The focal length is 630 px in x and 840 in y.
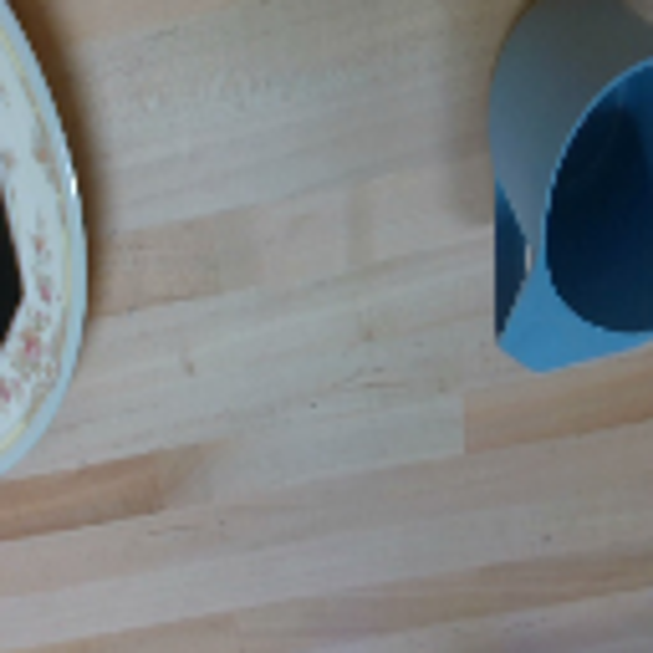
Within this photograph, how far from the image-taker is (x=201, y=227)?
34.0 cm

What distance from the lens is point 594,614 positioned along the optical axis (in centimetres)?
43.2

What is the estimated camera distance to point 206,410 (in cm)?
37.8

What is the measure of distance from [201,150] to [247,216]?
35 millimetres

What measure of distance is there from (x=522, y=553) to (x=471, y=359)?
118 millimetres

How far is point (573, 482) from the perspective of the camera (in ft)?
1.293

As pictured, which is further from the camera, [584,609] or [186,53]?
[584,609]

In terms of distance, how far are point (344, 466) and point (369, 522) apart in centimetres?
3.7

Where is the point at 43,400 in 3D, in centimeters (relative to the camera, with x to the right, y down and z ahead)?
(-15.9, 3.2, 35.5)

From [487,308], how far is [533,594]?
16.7 centimetres

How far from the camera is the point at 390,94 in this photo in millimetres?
312

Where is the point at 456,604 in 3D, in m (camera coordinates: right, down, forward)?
(0.088, 0.142, 0.430)

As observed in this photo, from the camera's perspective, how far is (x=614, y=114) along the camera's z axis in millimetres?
305

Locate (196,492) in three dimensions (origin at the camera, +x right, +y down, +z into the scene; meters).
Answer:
(-0.083, 0.079, 0.400)

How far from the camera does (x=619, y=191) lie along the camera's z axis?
0.962 ft

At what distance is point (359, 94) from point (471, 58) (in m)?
0.055

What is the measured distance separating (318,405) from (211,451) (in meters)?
0.071

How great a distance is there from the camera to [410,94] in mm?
313

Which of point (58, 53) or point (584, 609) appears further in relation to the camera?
point (584, 609)

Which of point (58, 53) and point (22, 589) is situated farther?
point (22, 589)

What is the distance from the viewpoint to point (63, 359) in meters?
0.346
